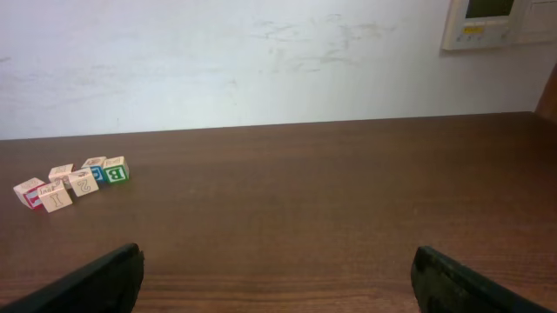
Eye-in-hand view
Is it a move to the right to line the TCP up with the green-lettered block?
No
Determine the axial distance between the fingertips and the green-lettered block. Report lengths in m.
0.325
